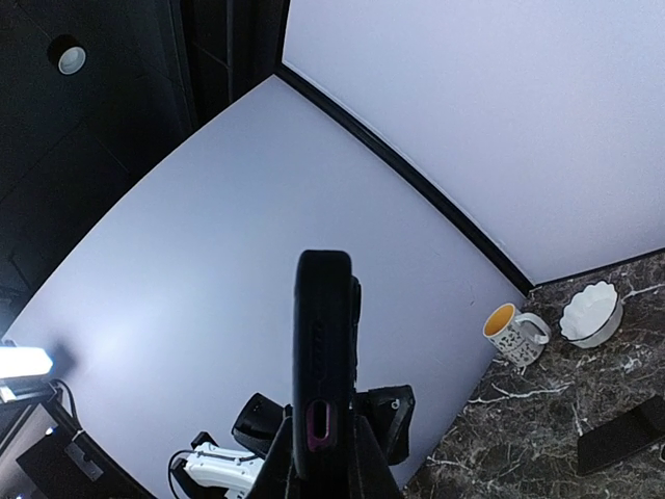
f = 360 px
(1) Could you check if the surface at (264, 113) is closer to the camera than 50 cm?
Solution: Nope.
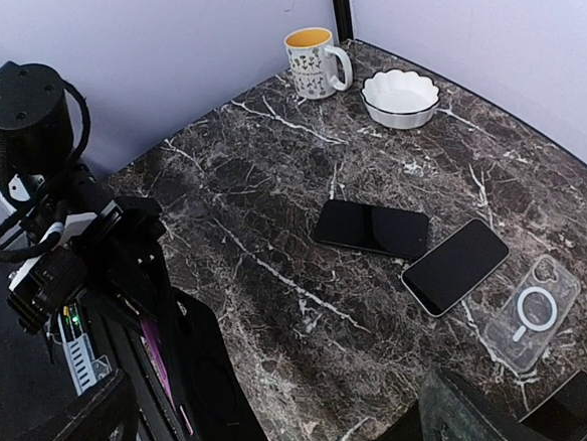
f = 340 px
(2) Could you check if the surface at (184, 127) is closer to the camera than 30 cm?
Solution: Nope.
